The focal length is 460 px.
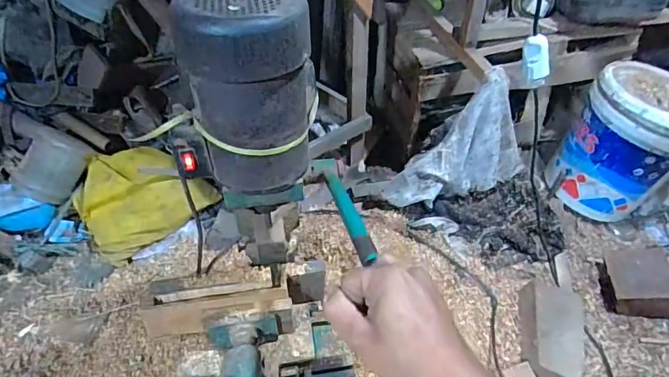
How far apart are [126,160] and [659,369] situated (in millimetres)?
1352

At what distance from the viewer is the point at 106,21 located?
1.27 metres

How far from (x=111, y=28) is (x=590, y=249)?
144.2cm

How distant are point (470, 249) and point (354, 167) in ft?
1.34

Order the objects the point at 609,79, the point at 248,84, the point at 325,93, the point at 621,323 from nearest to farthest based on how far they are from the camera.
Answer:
the point at 248,84
the point at 621,323
the point at 609,79
the point at 325,93

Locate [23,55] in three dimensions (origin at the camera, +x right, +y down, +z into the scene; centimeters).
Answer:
(-85.8, -36.6, 126.9)

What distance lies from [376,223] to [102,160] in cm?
77.6

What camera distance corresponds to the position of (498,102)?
103.4 cm

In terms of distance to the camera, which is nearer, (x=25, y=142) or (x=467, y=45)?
(x=467, y=45)

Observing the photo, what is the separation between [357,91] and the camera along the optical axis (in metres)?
1.19

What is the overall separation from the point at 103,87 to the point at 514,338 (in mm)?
1261

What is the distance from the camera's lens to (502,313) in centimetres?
100.3

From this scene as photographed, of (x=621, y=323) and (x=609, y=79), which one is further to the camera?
(x=609, y=79)

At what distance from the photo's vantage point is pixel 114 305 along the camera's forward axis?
3.424 feet

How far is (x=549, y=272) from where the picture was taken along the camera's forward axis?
1118mm

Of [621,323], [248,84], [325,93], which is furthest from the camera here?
[325,93]

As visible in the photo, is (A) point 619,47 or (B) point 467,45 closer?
(B) point 467,45

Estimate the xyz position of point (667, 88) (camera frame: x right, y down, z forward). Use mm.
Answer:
(859, -258, 1189)

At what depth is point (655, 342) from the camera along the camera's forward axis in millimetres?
1011

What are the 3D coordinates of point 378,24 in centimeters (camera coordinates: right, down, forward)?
(13.5, -50.5, 142.3)

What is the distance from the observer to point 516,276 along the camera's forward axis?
1092 millimetres

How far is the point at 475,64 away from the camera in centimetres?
107.7

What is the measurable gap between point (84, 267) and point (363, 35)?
2.875 ft
